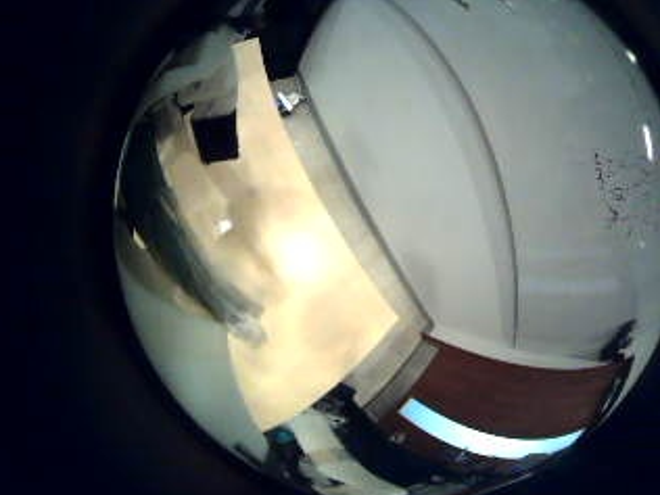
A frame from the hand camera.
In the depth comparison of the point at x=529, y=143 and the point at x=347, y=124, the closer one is the point at x=529, y=143.
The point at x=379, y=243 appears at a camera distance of 114 centimetres.
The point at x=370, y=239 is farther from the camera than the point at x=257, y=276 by 92 centimetres.
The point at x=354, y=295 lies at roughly 28 centimetres from the camera.
